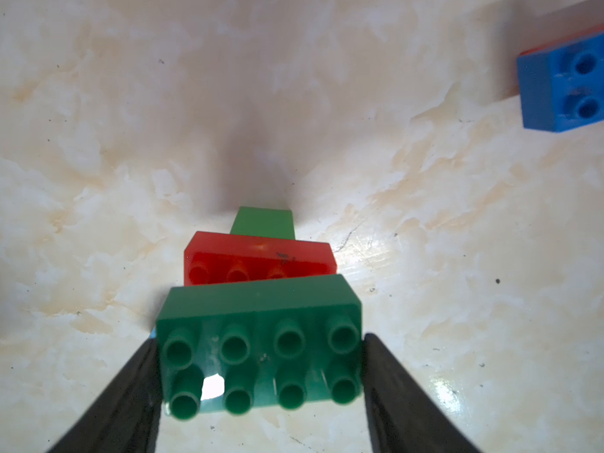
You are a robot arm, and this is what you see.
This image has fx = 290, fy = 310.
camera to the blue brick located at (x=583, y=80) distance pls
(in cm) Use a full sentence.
Seen from the camera, the blue brick located at (x=583, y=80) lies at a depth of 11.5 centimeters.
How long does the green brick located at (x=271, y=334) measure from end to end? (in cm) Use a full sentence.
The longest measurement of the green brick located at (x=271, y=334) is around 5.6 centimeters.
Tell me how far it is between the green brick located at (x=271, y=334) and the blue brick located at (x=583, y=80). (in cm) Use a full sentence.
A string stretched from the green brick located at (x=271, y=334) to the blue brick located at (x=583, y=80) would measure 15.1 centimeters.
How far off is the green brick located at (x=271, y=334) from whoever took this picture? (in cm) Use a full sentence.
From the viewpoint of this photo, the green brick located at (x=271, y=334) is 8.4 centimeters away.
